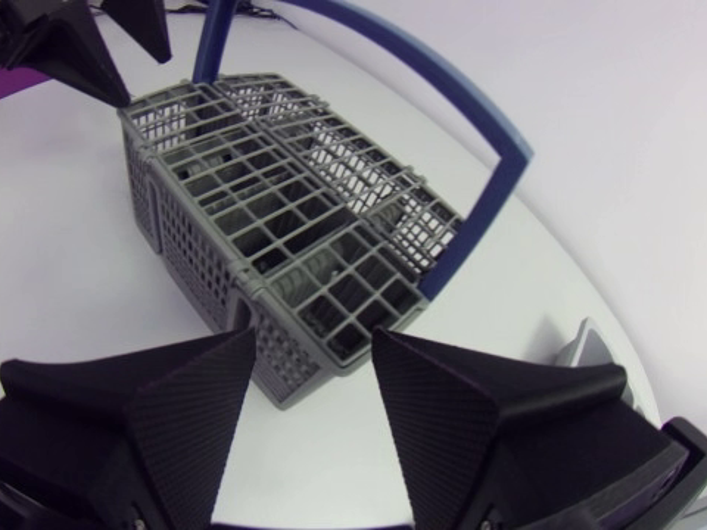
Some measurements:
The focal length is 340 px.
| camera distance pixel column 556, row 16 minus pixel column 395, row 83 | -27.5 centimetres |
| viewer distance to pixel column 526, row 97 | 47.5 centimetres |
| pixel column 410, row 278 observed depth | 17.1 centimetres |
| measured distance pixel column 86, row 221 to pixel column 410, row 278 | 28.1 centimetres |
